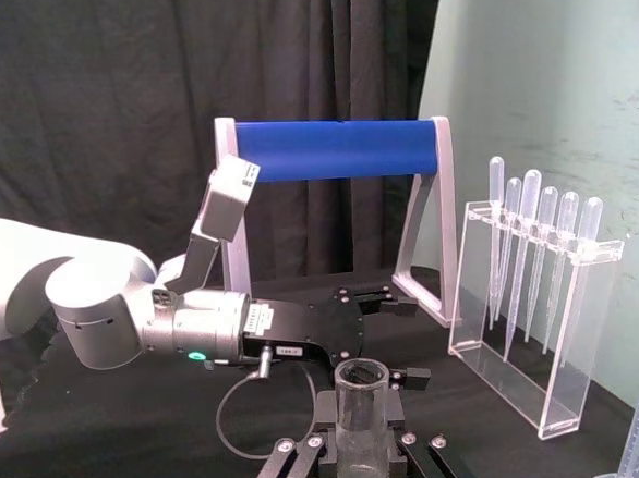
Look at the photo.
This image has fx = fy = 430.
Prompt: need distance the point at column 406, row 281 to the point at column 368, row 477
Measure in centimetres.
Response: Just about 58.7 centimetres.

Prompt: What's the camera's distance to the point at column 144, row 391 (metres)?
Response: Approximately 0.468 metres.

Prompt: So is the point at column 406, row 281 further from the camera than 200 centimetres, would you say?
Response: nope

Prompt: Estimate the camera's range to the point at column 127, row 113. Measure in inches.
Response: 42.7 inches.

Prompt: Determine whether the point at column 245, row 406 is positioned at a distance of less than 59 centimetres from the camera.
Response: yep

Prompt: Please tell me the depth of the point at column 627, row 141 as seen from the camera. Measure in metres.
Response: Around 0.701 metres.

